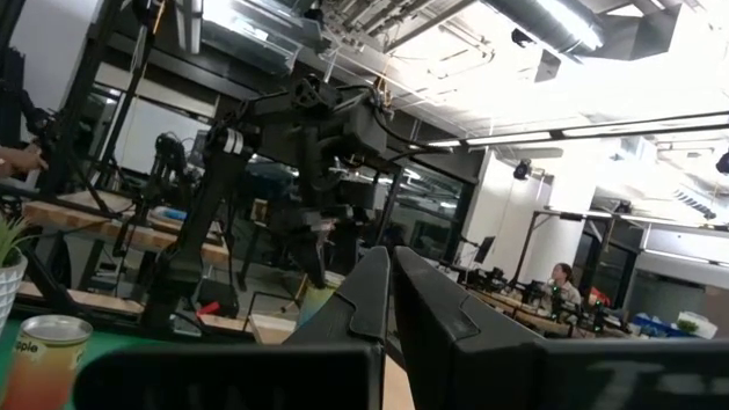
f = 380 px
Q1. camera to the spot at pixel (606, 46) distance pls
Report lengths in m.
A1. The depth is 1.845 meters.

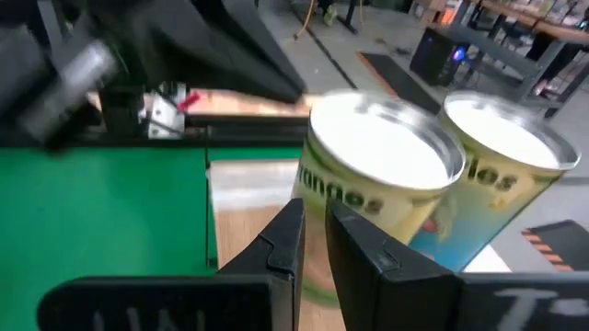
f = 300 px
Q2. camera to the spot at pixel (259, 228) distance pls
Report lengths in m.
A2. The depth is 0.200 meters.

